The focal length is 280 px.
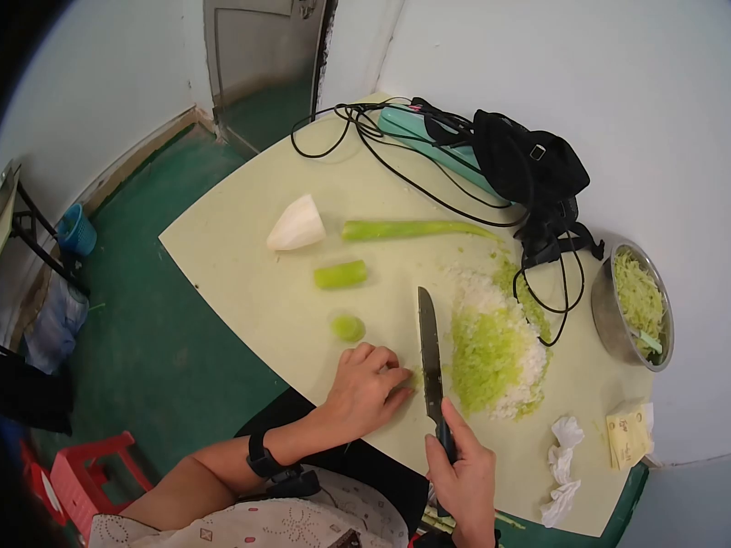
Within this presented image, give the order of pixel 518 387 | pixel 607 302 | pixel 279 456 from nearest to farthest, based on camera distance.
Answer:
pixel 279 456, pixel 518 387, pixel 607 302

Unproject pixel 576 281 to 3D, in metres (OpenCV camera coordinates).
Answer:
(0.408, 0.013, 0.436)

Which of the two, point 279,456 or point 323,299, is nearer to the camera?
point 279,456

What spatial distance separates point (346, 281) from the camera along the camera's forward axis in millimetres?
360

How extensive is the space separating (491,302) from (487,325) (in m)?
0.033

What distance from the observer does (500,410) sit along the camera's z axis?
1.062ft

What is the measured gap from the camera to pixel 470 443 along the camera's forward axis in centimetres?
21.5

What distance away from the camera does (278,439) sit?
0.265 meters

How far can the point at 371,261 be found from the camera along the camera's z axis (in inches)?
15.85

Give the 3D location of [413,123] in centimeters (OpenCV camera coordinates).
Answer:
(8.5, -29.5, 48.7)

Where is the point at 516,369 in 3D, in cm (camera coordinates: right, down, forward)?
(19.6, 12.8, 31.8)

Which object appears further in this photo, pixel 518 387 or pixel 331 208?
pixel 331 208

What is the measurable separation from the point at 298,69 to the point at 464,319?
818mm

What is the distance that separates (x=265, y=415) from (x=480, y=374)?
415 mm

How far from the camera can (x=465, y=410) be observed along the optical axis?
0.322m

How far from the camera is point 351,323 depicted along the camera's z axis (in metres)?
0.342

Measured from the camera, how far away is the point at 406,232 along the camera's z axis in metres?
0.409

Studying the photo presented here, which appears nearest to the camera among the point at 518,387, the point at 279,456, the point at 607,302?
the point at 279,456

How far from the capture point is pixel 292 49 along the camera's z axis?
617 mm

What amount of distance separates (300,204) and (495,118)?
285 millimetres

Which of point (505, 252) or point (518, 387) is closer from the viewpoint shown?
point (518, 387)

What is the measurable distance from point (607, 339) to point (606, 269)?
14.2 centimetres

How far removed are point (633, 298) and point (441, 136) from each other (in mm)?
504
